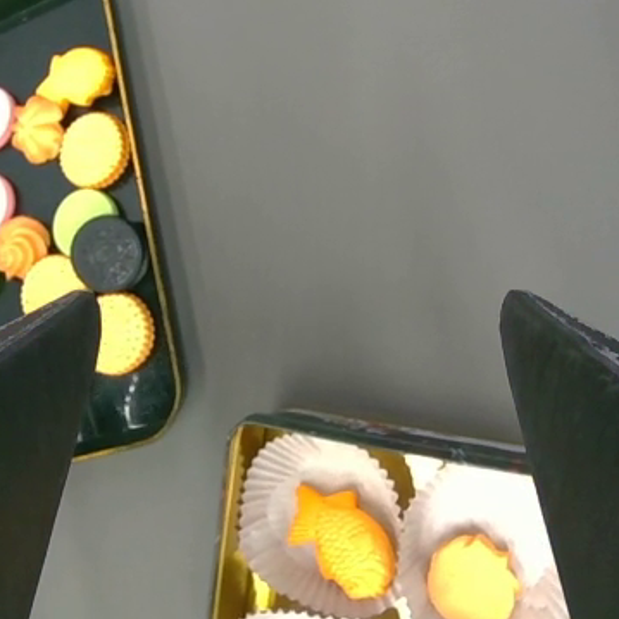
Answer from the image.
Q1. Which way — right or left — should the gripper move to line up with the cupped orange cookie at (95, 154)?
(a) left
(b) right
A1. (a)

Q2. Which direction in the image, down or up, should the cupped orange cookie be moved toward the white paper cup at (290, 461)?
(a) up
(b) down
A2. (b)

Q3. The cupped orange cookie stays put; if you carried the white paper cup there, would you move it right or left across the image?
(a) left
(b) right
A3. (a)

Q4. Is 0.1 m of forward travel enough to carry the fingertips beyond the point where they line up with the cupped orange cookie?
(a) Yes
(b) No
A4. (b)

